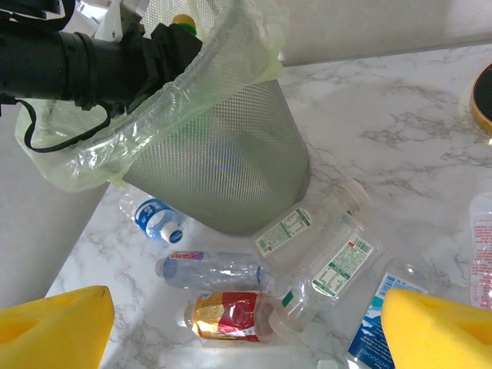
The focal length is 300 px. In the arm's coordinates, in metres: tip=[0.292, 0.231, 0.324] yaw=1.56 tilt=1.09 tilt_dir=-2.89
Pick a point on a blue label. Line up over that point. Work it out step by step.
Blue label: pixel (370, 349)
Spot straight below the gripper: (379, 367)
Error right in the image ≈ 0.002 m
Error up in the image ≈ 0.012 m
Image right, in the arm's axes = (cos(yaw), sin(yaw)) = (cos(1.56), sin(1.56)) = (0.011, 1.000)
Image up, in the arm's axes = (-sin(yaw), cos(yaw)) = (-1.000, 0.011)
Move = error right * image right + error up * image up = 0.002 * (0.011, 1.000) + 0.012 * (-1.000, 0.011) = (-0.012, 0.002) m
Target = tip + move = (0.292, 0.231) + (-0.012, 0.002) = (0.280, 0.233) m
Distance to move = sqrt((-0.012)^2 + 0.002^2) = 0.012 m
Lined up before the move (within 0.02 m)? 0.012 < 0.02, so yes
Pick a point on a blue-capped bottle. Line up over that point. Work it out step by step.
Blue-capped bottle: pixel (154, 217)
Spot straight below the gripper: (379, 367)
Error right in the image ≈ -0.296 m
Error up in the image ≈ 0.223 m
Image right, in the arm's axes = (cos(yaw), sin(yaw)) = (cos(1.56), sin(1.56)) = (0.011, 1.000)
Image up, in the arm's axes = (-sin(yaw), cos(yaw)) = (-1.000, 0.011)
Move = error right * image right + error up * image up = -0.296 * (0.011, 1.000) + 0.223 * (-1.000, 0.011) = (-0.226, -0.294) m
Target = tip + move = (0.292, 0.231) + (-0.226, -0.294) = (0.066, -0.063) m
Distance to move = sqrt((-0.226)^2 + (-0.294)^2) = 0.371 m
Lined up before the move (within 0.02 m)? 0.371 >= 0.02, so no
